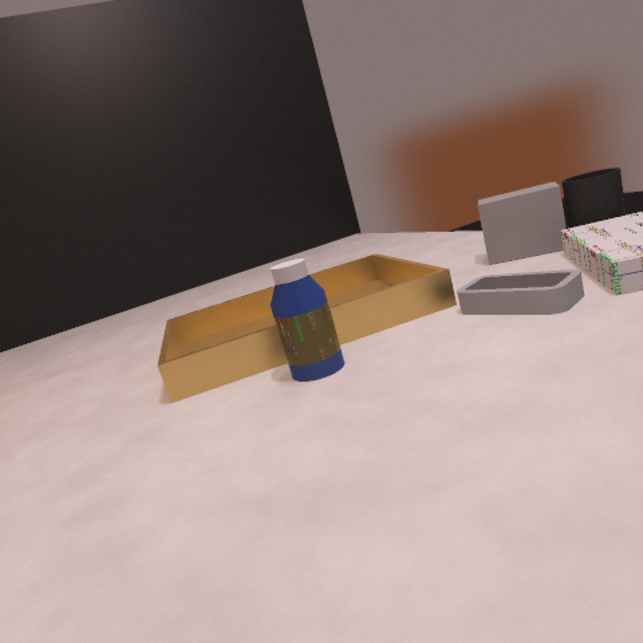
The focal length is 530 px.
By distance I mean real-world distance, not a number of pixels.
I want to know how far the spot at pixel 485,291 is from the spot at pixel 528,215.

0.20 meters

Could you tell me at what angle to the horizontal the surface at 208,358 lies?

89 degrees

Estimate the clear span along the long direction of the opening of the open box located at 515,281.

0.09 meters

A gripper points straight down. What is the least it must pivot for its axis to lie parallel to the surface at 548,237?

0 degrees

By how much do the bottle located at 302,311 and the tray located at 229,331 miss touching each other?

0.02 meters

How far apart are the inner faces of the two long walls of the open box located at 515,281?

0.04 meters

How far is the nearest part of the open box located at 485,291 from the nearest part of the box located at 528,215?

0.13 meters

